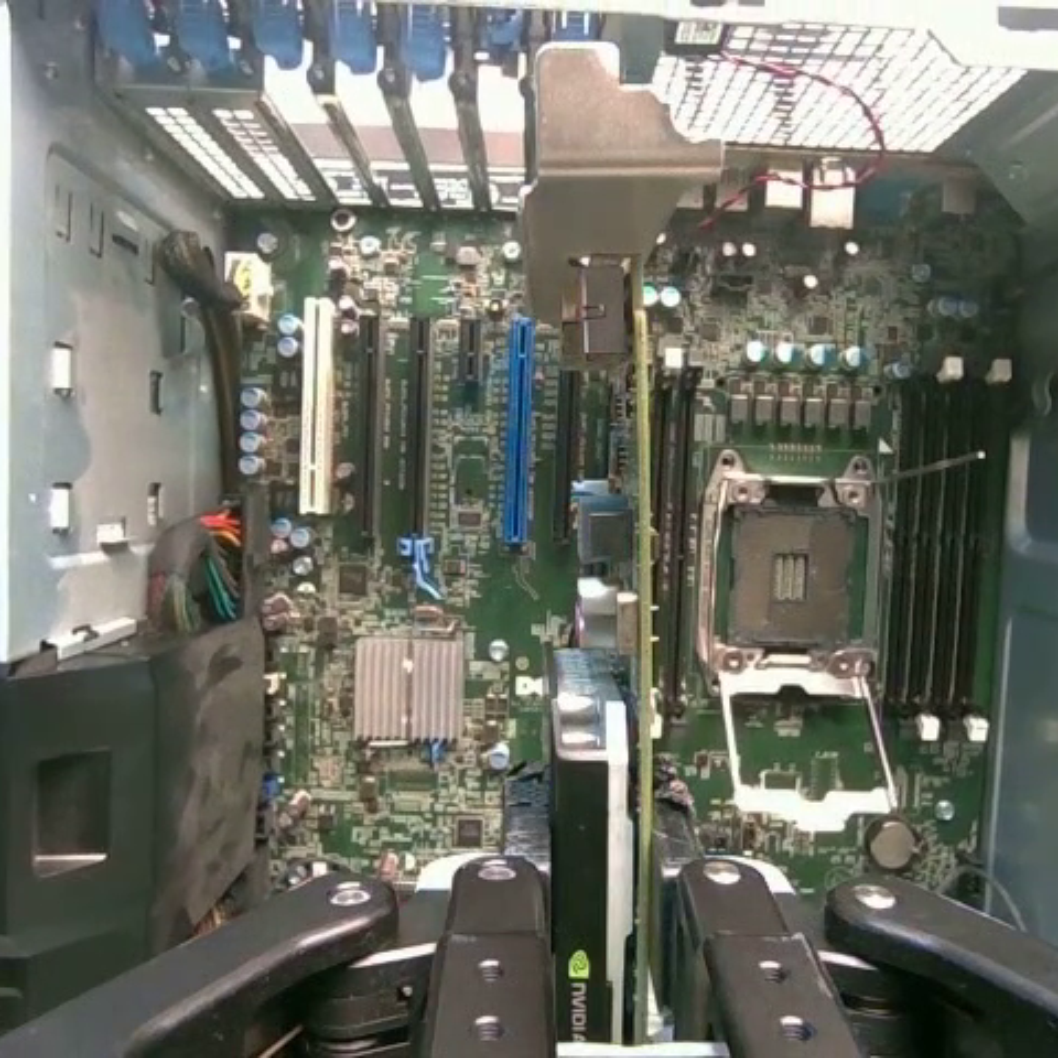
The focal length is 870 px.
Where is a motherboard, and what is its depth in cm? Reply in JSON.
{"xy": [448, 472], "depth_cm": 36.1}
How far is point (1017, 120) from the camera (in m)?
0.28
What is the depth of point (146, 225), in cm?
28.6
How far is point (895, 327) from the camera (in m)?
0.36
